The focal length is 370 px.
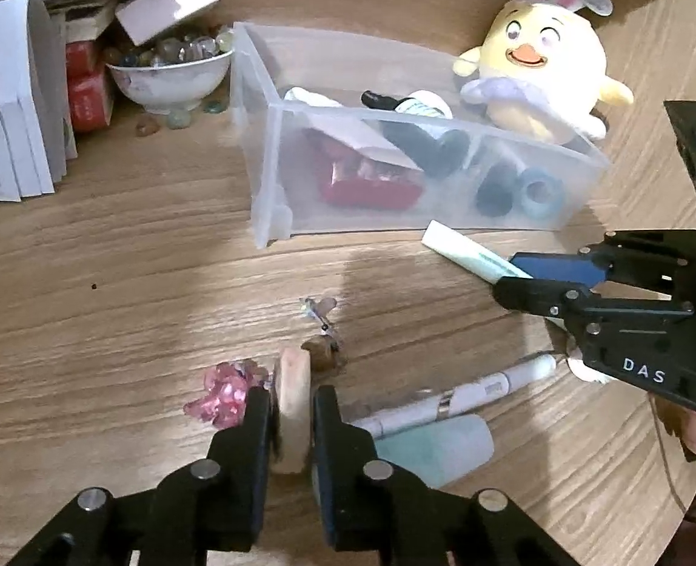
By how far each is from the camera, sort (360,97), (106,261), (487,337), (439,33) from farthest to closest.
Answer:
(439,33) > (360,97) > (487,337) > (106,261)

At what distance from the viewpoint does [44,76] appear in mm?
133

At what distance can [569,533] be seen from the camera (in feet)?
0.395

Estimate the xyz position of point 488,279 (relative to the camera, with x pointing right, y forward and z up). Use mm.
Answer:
(80, 201, 3)

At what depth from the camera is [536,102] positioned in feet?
0.981

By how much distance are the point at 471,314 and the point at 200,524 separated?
16.4cm

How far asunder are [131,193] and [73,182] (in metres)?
0.049

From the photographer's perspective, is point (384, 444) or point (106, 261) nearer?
point (384, 444)

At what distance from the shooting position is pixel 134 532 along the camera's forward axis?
0.180 feet

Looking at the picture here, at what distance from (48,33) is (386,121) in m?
0.197

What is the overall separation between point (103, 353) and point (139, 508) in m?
0.089

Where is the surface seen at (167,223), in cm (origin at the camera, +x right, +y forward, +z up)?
(-9.6, 18.1, 3.3)

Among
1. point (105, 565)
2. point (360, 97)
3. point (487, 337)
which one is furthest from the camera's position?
point (360, 97)

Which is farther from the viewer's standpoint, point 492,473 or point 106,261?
point 106,261

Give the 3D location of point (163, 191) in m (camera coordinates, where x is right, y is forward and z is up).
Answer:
(-0.107, 0.197, 0.056)

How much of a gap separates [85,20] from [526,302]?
31.1cm

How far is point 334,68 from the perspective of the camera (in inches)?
10.48

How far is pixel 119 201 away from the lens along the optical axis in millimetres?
183

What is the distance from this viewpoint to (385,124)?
0.147 metres

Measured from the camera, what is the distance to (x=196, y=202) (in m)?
0.195

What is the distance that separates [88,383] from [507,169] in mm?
235

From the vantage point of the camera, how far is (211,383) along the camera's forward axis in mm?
132

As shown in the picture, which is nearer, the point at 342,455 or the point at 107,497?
the point at 107,497
